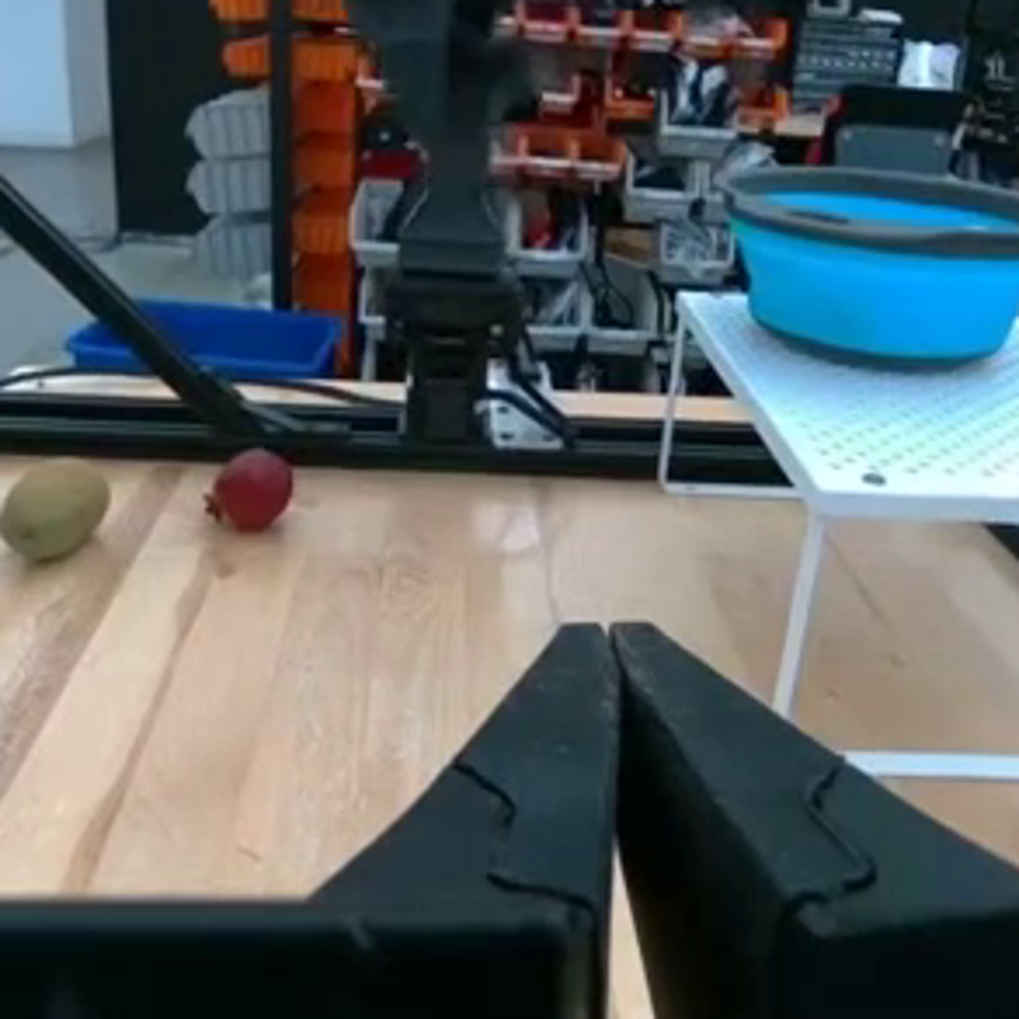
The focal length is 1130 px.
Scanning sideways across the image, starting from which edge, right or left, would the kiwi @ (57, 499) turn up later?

right

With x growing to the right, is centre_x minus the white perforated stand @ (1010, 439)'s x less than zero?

yes

